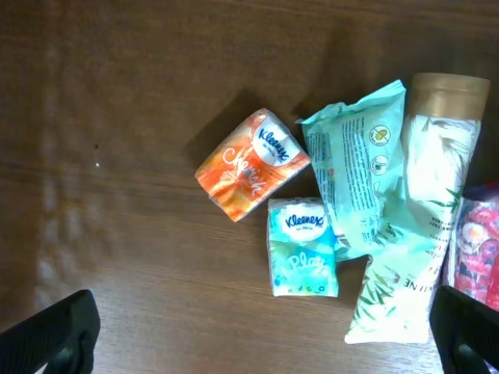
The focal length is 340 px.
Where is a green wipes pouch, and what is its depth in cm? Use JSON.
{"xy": [301, 238], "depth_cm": 25.3}
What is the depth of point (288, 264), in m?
0.258
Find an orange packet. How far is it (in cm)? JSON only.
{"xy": [260, 157], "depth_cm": 25.0}
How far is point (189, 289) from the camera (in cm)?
30.2
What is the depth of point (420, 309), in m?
0.249
